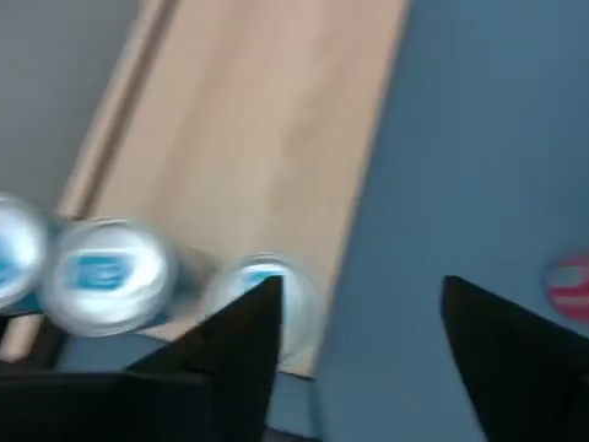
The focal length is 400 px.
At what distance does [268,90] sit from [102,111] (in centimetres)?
15.3

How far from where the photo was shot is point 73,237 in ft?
0.588

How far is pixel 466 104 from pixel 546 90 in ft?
0.304

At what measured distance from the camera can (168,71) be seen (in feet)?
1.117

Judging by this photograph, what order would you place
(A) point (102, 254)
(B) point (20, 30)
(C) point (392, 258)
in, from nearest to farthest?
(A) point (102, 254), (C) point (392, 258), (B) point (20, 30)

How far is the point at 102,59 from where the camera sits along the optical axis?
39.5 centimetres

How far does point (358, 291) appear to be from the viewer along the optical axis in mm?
351

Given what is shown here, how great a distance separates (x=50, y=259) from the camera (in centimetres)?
17.7

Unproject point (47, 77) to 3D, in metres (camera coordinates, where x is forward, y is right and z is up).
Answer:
(0.388, -0.230, 0.134)

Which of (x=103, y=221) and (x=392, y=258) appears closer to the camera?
(x=103, y=221)

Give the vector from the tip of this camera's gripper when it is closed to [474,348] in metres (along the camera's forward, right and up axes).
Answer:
(-0.024, 0.020, -0.008)

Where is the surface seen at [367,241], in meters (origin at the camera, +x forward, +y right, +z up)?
(0.360, 0.067, -0.019)

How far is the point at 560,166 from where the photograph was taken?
1.248 feet

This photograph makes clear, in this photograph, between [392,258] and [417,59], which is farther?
[417,59]

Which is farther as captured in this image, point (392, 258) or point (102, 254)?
point (392, 258)

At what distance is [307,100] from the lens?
0.340 m

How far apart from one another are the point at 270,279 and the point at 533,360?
62 millimetres

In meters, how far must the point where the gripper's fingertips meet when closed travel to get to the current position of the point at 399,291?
0.259

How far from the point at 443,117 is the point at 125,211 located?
0.994 ft

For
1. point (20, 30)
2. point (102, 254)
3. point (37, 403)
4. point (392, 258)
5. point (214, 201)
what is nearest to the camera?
point (37, 403)

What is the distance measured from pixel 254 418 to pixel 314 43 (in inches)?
13.16

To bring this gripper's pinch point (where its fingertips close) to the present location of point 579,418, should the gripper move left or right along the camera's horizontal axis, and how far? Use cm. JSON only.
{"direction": "right", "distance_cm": 2.2}

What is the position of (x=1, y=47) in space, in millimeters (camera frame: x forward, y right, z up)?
(393, -273, 163)

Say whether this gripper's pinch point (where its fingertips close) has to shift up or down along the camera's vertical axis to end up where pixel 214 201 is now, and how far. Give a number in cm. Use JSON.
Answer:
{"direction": "up", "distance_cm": 3.5}

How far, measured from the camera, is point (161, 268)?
7.12 inches

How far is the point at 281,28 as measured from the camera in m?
0.351

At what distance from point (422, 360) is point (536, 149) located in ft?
0.789
